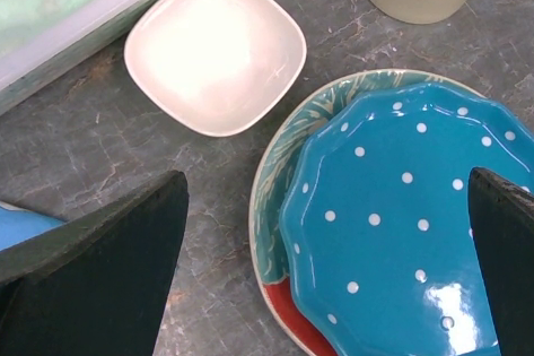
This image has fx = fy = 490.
In the picture, does the path from the small square white bowl at pixel (216, 45) to the blue white-dotted plate at pixel (388, 293) go down or up? Answer in JSON.
=> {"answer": "down"}
Lateral alignment with the small square white bowl at pixel (216, 45): which direction should the gripper move? Answer in JSON.
=> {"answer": "left"}
Which way across the photo must the small square white bowl at pixel (216, 45) be dragged so that it reaches the blue white-dotted plate at pixel (388, 293)? Answer right or left. Answer in JSON.
=> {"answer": "right"}
